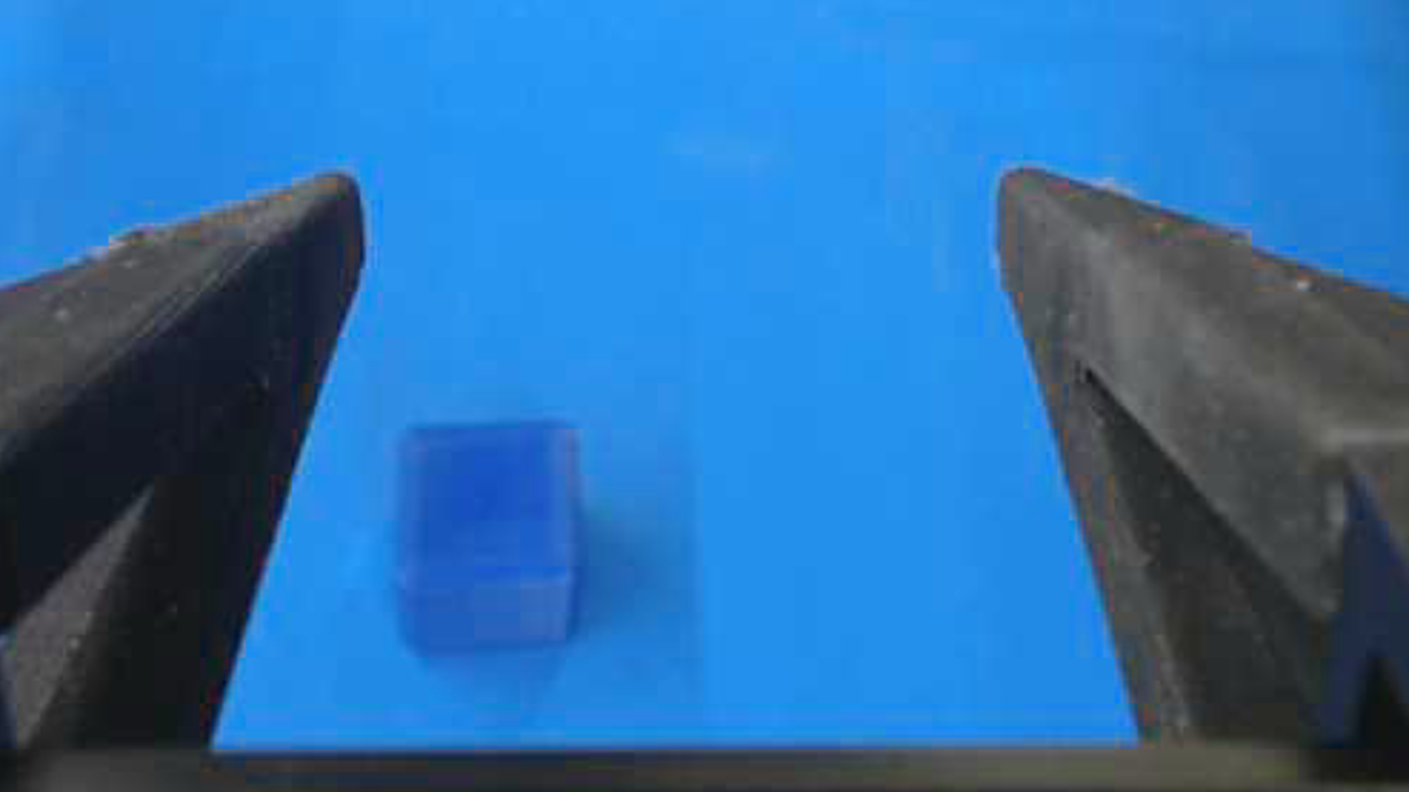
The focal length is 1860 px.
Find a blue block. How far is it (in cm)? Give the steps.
Pixel: (490, 521)
Opposite edges: (490, 427), (490, 644)
Size in pixels = 644 - 427 = 217 px
Actual size ≈ 4.9 cm
Depth = focal length × actual size / size in pixels = 1860 × 4.9 / 217 = 42.0 cm
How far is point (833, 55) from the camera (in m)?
0.54
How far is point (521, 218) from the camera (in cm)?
49.3
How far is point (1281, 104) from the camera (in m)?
0.55
